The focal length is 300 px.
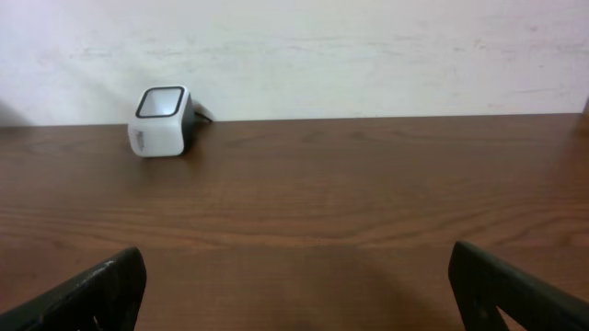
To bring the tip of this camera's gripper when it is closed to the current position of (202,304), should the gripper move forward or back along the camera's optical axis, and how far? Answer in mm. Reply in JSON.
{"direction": "forward", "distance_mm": 169}

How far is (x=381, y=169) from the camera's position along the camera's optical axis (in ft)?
1.424

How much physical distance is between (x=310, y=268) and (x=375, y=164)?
0.713ft

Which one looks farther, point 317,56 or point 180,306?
point 317,56

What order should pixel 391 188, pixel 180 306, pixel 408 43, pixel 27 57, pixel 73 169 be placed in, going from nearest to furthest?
1. pixel 180 306
2. pixel 391 188
3. pixel 73 169
4. pixel 408 43
5. pixel 27 57

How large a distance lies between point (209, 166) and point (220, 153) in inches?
1.73

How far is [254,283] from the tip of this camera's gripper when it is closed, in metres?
0.204

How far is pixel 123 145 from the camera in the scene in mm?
543

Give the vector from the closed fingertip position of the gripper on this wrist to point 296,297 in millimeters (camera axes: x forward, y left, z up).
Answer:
(171, -5, -84)

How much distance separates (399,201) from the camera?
371 mm

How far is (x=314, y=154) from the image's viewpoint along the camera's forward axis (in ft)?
1.585

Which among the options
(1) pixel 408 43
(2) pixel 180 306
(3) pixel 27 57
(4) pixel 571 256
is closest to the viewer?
(2) pixel 180 306

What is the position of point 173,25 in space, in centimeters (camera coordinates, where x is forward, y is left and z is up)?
(51.9, 20.7, 24.4)

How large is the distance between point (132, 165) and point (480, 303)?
0.505 metres

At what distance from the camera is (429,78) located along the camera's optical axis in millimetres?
548

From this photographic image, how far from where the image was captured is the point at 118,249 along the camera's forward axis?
326 mm

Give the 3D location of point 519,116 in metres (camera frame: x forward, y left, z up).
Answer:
(0.570, -0.439, 0.093)

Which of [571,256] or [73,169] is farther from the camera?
[73,169]

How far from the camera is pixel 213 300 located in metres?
0.268

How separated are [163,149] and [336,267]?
343 mm

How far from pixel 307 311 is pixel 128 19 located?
21.69 inches

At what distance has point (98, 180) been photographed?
1.465ft

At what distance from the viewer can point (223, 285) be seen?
281 mm

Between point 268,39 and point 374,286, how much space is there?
0.433 m

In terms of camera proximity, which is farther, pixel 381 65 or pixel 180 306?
pixel 381 65

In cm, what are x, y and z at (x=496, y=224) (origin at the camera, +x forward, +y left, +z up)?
(32.9, -22.7, -6.7)

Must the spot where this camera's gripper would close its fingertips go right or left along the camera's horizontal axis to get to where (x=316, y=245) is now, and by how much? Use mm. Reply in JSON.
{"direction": "right", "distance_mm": 26}
